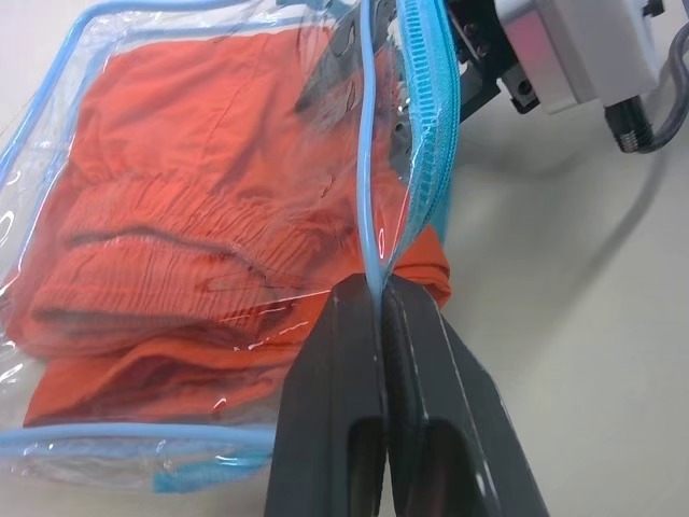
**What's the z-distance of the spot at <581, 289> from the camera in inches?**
Approximately 6 inches

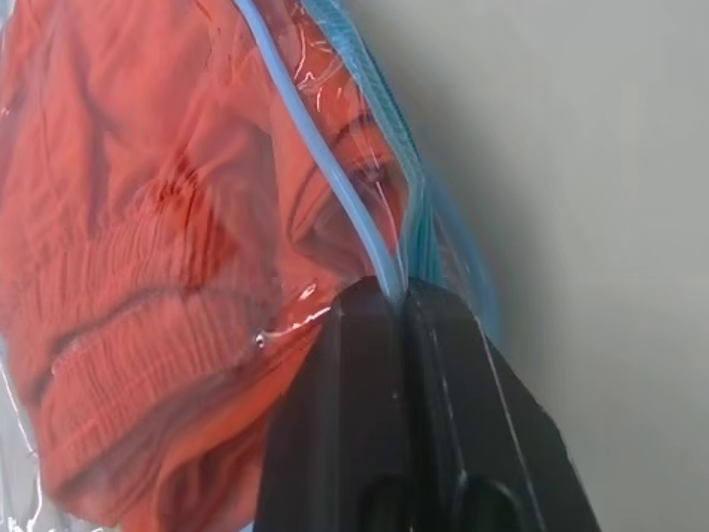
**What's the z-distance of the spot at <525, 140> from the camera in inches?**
Approximately 4 inches

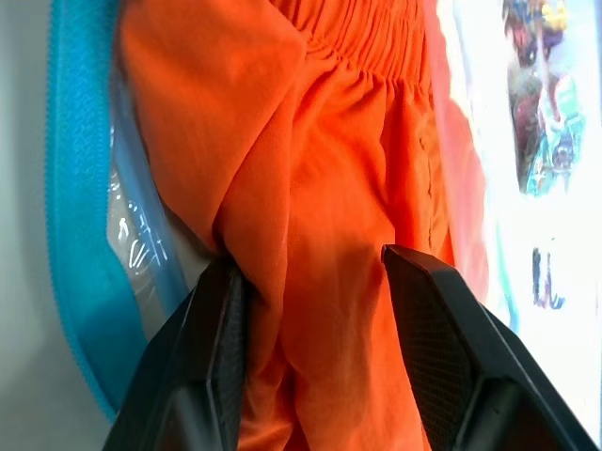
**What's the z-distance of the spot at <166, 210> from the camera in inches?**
Approximately 3 inches

